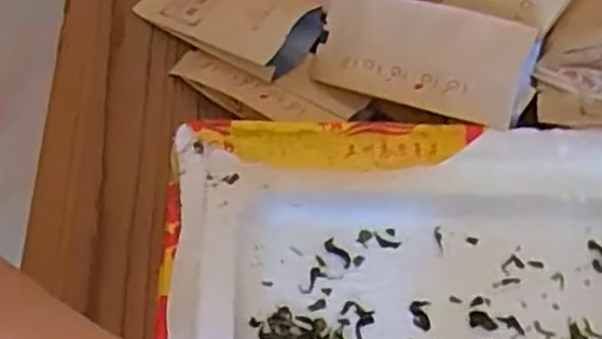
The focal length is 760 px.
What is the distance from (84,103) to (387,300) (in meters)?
0.199

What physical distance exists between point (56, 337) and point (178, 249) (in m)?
0.081

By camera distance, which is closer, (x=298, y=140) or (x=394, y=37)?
(x=298, y=140)

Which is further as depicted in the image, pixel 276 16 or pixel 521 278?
pixel 276 16

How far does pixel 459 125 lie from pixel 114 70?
0.195 meters

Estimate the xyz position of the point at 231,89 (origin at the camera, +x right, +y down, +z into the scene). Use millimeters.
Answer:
(-38, -44, 409)

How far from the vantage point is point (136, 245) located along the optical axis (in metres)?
0.384

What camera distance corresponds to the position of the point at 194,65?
428 millimetres

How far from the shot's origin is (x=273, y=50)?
0.409 metres

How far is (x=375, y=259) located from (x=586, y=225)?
0.333ft

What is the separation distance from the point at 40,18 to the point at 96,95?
96.2cm

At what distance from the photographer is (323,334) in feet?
1.127

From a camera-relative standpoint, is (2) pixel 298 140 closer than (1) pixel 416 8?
Yes

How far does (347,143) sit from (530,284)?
10.6 centimetres

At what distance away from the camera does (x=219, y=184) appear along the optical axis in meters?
0.349

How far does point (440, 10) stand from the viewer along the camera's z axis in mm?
378

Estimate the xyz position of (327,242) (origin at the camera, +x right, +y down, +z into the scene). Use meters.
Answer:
(0.011, 0.033, 0.361)

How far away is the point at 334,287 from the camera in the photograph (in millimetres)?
353

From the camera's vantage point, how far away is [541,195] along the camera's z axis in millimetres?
369

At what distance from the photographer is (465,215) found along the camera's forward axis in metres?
0.369

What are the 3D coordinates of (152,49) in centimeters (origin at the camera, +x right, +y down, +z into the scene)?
(-8.7, -7.0, 43.3)
